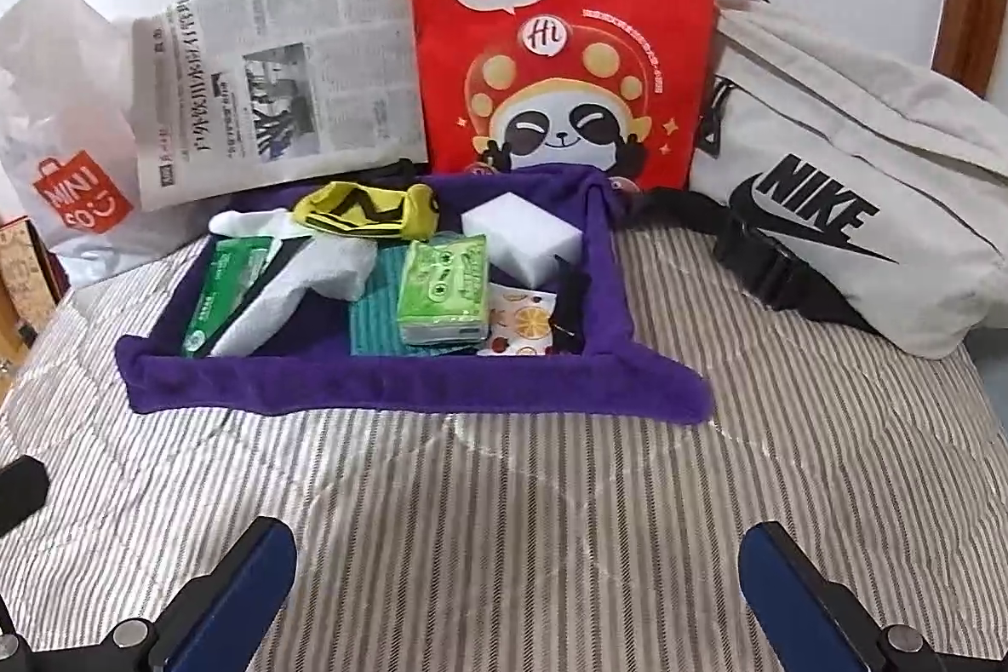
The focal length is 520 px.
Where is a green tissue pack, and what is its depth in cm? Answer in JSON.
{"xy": [443, 290], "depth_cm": 30.5}
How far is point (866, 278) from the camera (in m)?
0.318
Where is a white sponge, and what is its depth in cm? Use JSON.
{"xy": [524, 237], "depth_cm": 35.9}
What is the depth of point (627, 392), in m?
0.293
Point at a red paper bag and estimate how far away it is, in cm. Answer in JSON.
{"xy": [561, 14], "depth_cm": 32.3}
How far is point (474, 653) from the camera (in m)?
0.220
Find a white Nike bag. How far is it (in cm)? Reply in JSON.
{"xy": [940, 221], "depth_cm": 25.7}
